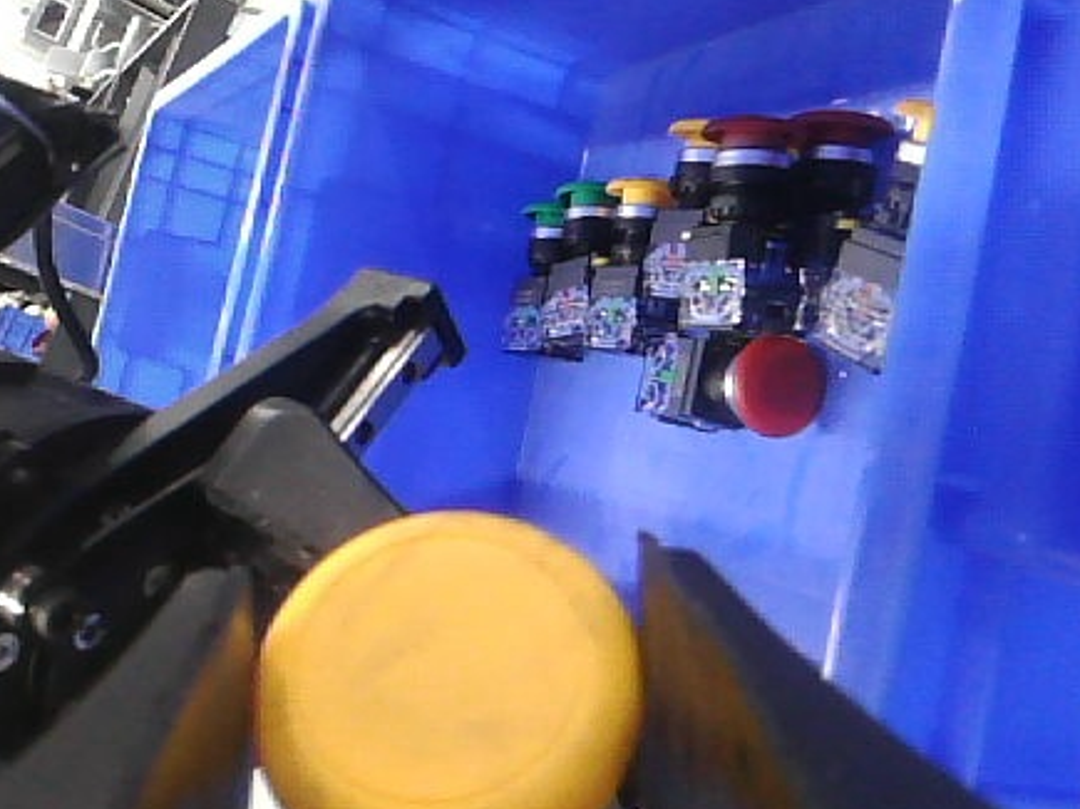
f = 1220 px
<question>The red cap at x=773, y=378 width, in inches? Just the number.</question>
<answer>1.4</answer>
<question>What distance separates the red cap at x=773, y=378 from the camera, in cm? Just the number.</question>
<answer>44.9</answer>
